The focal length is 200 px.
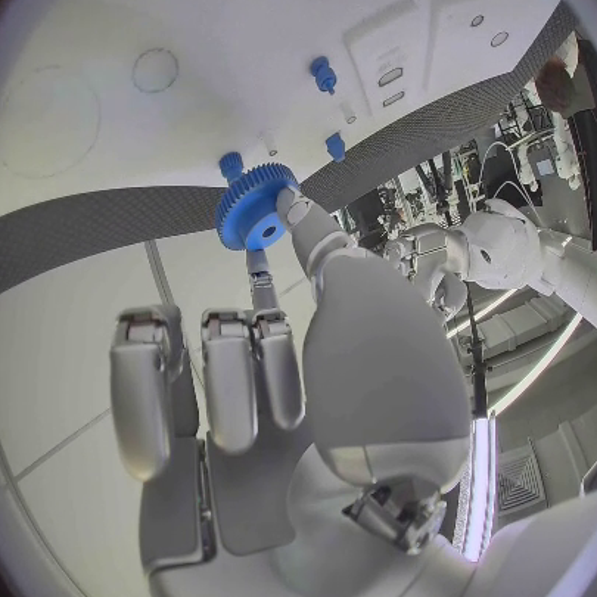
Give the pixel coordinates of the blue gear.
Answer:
(255, 208)

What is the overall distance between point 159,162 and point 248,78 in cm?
8.3

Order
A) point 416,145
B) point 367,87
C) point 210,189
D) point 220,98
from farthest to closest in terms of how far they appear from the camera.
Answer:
point 416,145 → point 210,189 → point 367,87 → point 220,98

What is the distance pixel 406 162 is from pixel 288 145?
0.402 meters

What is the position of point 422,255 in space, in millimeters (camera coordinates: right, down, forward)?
(154, -42, 216)

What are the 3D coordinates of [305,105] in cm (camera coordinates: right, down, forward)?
(0.5, -12.9, 13.6)

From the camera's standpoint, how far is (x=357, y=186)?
1.521ft

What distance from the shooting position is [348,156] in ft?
0.929

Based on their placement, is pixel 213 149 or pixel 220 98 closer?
pixel 220 98

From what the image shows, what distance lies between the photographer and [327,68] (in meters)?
0.097

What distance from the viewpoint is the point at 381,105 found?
160 millimetres

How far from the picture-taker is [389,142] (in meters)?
0.278

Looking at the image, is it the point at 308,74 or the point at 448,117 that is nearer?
the point at 308,74

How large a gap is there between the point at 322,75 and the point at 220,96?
0.068 meters

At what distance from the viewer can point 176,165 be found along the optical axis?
13.0cm

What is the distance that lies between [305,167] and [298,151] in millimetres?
47

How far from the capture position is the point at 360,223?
5.490 ft

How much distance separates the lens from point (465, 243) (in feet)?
0.666
